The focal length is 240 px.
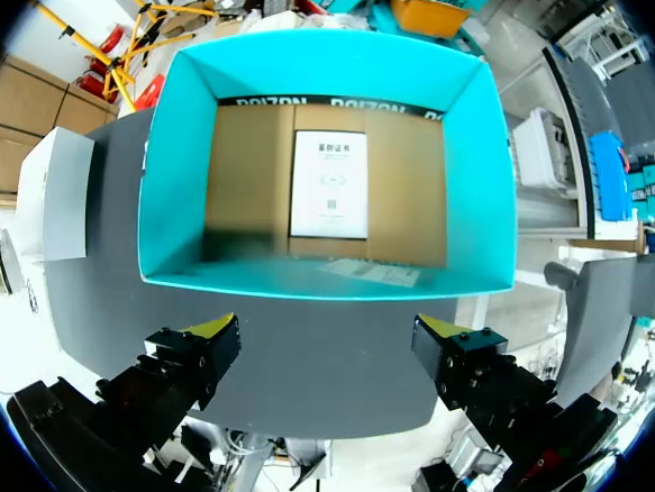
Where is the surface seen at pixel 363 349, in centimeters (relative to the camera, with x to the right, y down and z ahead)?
(5.9, 17.1, 36.1)

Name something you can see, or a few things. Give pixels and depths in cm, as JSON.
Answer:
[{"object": "teal box", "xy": [158, 194], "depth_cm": 21.6}, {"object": "paper sheet", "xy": [329, 183], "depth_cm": 34.2}]

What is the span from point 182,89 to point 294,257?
0.958 ft

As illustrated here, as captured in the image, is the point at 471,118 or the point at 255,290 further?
the point at 471,118

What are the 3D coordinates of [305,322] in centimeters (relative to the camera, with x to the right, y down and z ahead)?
(-3.5, 12.1, 35.7)

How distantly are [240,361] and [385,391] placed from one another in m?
0.264

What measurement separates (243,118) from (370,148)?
0.214 m

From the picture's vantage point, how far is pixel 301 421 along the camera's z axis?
0.369 m

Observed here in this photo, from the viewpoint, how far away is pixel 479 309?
16.78 inches

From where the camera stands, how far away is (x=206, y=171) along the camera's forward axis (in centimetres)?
33.1

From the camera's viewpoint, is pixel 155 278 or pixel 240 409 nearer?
pixel 155 278

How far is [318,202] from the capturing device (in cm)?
34.3

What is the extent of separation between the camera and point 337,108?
0.332 metres

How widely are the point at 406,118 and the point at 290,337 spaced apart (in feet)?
1.318

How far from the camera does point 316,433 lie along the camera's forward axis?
0.372 metres

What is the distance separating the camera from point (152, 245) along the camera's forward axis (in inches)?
8.25

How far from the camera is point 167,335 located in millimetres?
73

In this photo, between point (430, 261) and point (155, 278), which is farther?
point (430, 261)
